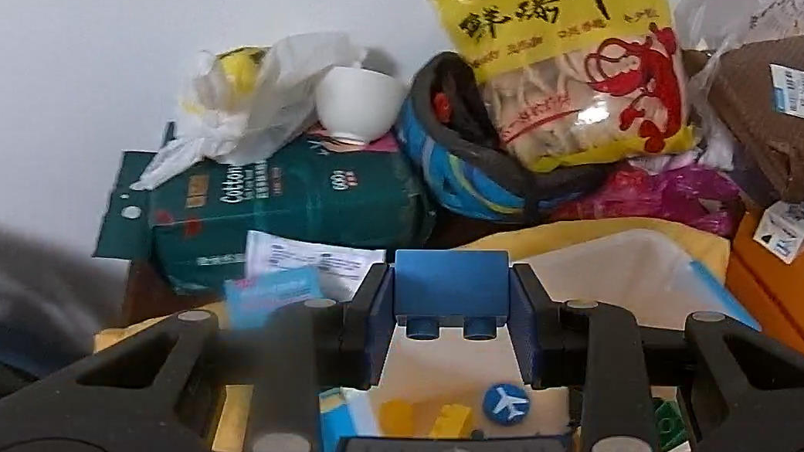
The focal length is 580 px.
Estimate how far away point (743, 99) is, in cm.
54.4
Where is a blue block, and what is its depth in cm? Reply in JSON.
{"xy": [439, 287], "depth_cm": 13.8}
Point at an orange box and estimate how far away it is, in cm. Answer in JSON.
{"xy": [795, 301], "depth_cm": 47.7}
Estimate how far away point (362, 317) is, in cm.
11.0
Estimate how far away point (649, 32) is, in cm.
57.1
